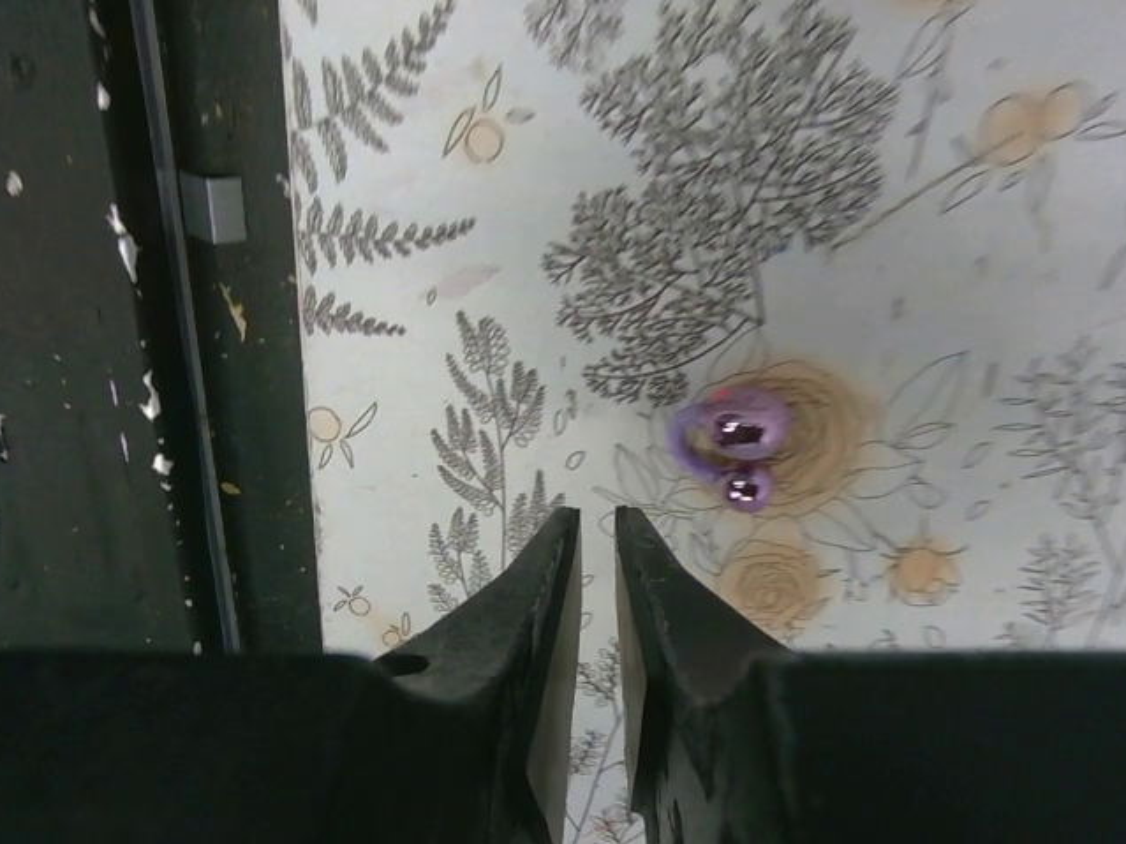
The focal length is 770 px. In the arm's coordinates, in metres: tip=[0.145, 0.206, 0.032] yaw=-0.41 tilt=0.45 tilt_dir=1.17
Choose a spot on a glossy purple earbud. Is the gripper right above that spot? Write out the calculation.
Glossy purple earbud: at (740, 418)
Where the gripper would land: (599, 454)
Offset right in the image ≈ 0.033 m
Offset up in the image ≈ 0.009 m
Image right, in the arm's axes = (cos(yaw), sin(yaw)) = (cos(-0.41), sin(-0.41)) = (0.917, -0.399)
Image up, in the arm's axes = (-sin(yaw), cos(yaw)) = (0.399, 0.917)
Move = offset right * image right + offset up * image up = 0.033 * (0.917, -0.399) + 0.009 * (0.399, 0.917) = (0.034, -0.005) m
New position = tip + move = (0.145, 0.206) + (0.034, -0.005) = (0.179, 0.201) m
Distance to move = sqrt(0.034^2 + (-0.005)^2) = 0.034 m
Lined up (within 0.02 m)? 0.034 >= 0.02, so no
